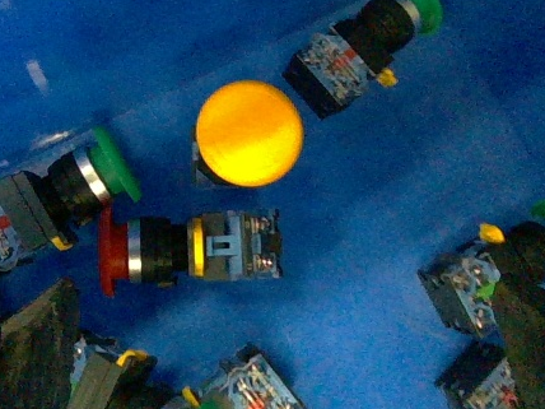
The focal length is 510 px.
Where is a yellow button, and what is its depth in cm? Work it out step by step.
Location: (250, 124)
Opposite edges: (196, 133), (302, 133)
Size in the image = 302 - 196 = 106 px
Physical size: about 3.8 cm
Distance = focal length * physical size / size in the image = 510 * 3.8 / 106 = 18.3 cm
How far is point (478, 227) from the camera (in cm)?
27.4
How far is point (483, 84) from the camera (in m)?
0.286
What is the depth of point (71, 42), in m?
0.153
